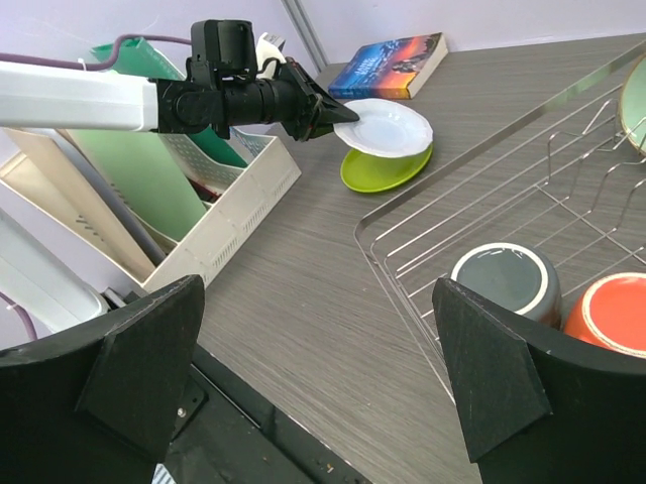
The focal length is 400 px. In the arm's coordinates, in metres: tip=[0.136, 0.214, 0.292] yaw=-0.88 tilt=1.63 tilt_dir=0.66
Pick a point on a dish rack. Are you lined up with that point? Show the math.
Dish rack: at (555, 184)
Going straight down, the gripper lands at: (471, 467)
Gap right in the picture ≈ 0.172 m
Gap up in the picture ≈ 0.285 m
Picture right, in the arm's axes = (cos(yaw), sin(yaw)) = (cos(-0.88), sin(-0.88)) = (0.637, -0.771)
Picture up, in the arm's axes = (-sin(yaw), cos(yaw)) = (0.771, 0.637)
Move = gap right × picture right + gap up × picture up = 0.172 × (0.637, -0.771) + 0.285 × (0.771, 0.637) = (0.329, 0.049) m
New position = tip + move = (0.136, 0.214) + (0.329, 0.049) = (0.465, 0.263) m
Distance to move = √(0.329² + 0.049²) = 0.333 m
Lined up (within 0.02 m)? 0.333 ≥ 0.02, so no
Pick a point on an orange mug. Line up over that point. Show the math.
Orange mug: at (607, 318)
Going straight down, the gripper lands at: (471, 467)
Gap right in the picture ≈ 0.119 m
Gap up in the picture ≈ 0.042 m
Picture right, in the arm's axes = (cos(yaw), sin(yaw)) = (cos(-0.88), sin(-0.88)) = (0.637, -0.771)
Picture up, in the arm's axes = (-sin(yaw), cos(yaw)) = (0.771, 0.637)
Move = gap right × picture right + gap up × picture up = 0.119 × (0.637, -0.771) + 0.042 × (0.771, 0.637) = (0.108, -0.065) m
New position = tip + move = (0.136, 0.214) + (0.108, -0.065) = (0.244, 0.149) m
Distance to move = √(0.108² + (-0.065)²) = 0.126 m
Lined up before moving (within 0.02 m)? 0.126 ≥ 0.02, so no
